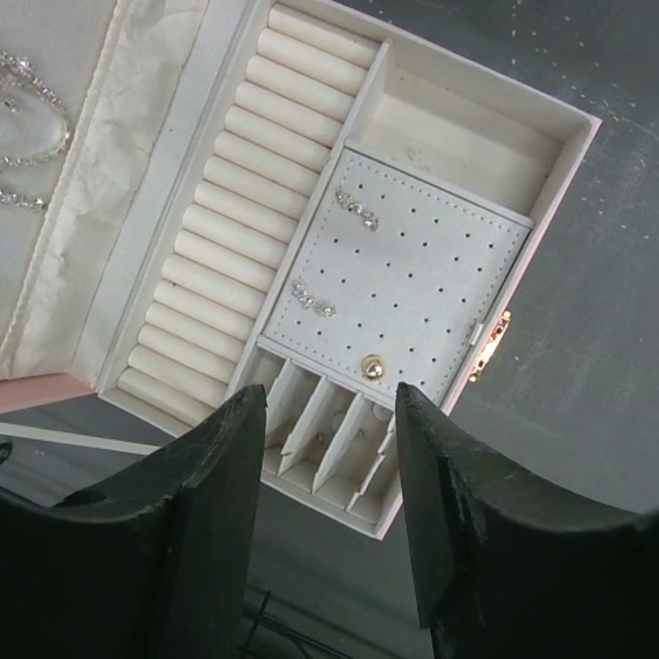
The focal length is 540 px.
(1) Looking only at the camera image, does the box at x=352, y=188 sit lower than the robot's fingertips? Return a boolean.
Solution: false
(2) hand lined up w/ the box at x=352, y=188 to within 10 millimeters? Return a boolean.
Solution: false
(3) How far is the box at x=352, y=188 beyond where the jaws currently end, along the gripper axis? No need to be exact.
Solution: 14 centimeters
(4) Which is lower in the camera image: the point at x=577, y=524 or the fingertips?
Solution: the point at x=577, y=524
